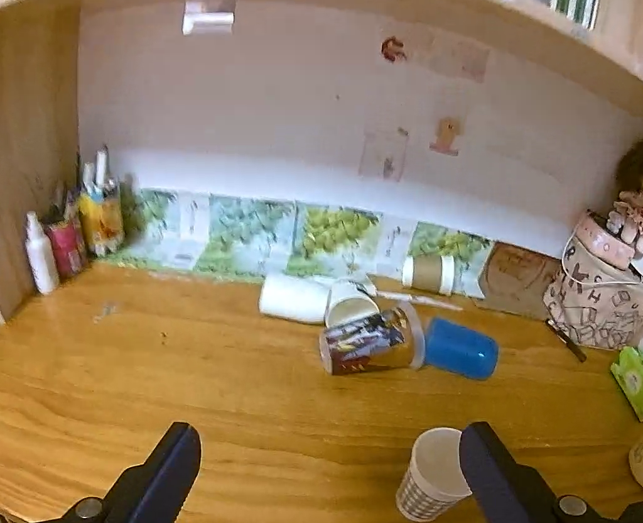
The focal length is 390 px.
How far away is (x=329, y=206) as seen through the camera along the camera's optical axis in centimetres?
66.1

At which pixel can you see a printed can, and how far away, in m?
(370, 340), 0.442 m

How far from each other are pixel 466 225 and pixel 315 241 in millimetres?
274

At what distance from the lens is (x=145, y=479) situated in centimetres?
7.6

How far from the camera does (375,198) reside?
0.650 m

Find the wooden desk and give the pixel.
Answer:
(175,369)

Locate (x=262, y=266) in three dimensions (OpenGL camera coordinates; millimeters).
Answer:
(-101, -7, -659)

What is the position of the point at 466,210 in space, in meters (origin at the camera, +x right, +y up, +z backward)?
(0.255, 0.097, -0.649)

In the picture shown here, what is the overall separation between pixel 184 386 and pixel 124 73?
1.700 feet

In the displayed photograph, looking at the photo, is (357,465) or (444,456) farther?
(357,465)

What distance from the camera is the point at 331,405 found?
0.425m

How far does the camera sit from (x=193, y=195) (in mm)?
656

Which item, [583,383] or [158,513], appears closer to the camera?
[158,513]

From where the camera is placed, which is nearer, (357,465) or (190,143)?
(357,465)

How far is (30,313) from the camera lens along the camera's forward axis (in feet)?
1.546

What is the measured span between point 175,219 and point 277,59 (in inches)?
13.21

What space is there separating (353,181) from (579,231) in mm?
431

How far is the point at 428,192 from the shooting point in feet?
2.094

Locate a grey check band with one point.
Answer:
[432, 483]

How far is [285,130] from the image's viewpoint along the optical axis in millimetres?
598

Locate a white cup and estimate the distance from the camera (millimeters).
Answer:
(296, 297), 520 millimeters

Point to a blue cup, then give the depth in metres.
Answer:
[461,347], 0.474 metres
